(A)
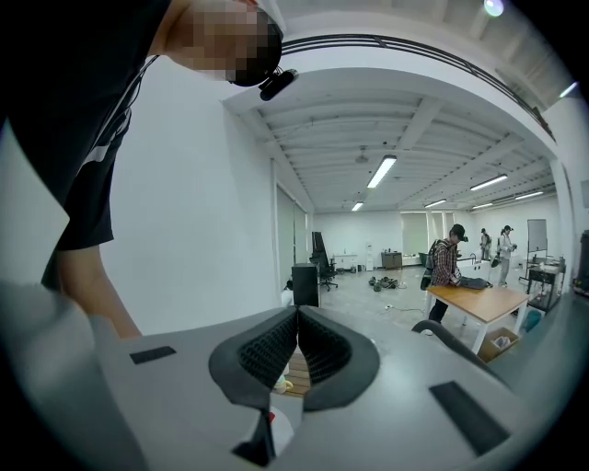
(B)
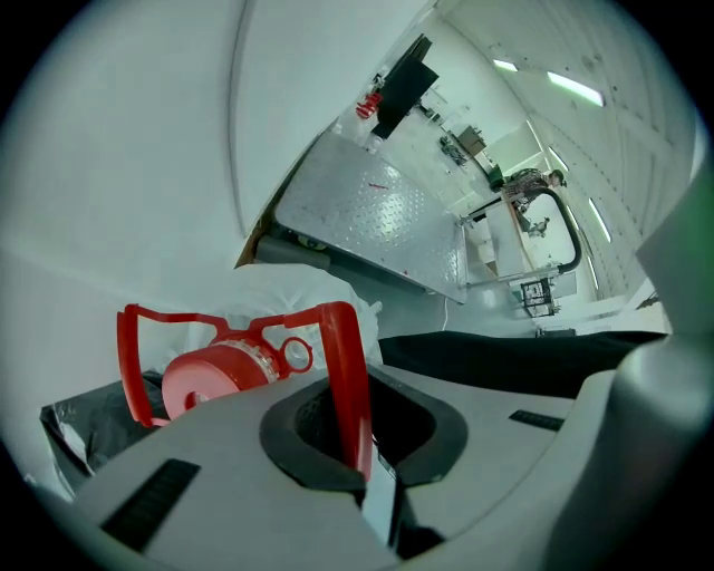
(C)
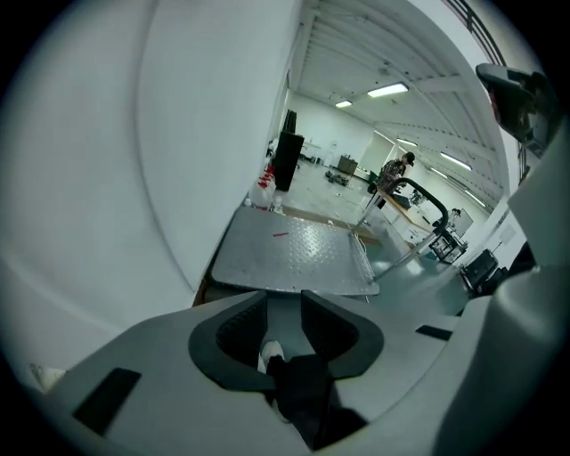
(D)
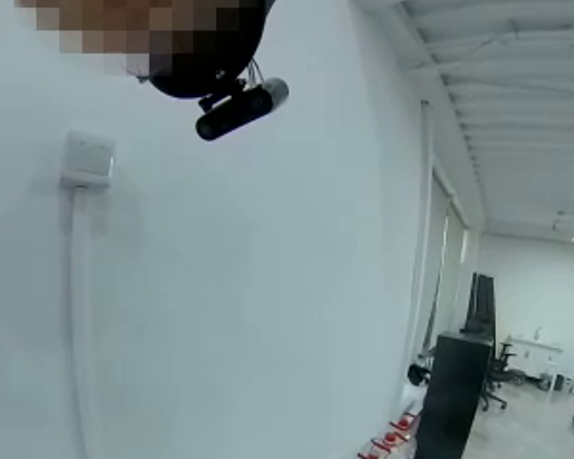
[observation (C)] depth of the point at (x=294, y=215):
1.8 m
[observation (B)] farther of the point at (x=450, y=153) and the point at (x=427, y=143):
the point at (x=450, y=153)
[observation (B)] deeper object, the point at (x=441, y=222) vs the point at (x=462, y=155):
the point at (x=462, y=155)
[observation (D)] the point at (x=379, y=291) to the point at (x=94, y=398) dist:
1.3 m
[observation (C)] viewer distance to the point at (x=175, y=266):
0.4 m
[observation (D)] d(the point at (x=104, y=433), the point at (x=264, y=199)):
0.7 m
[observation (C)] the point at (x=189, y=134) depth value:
0.3 m
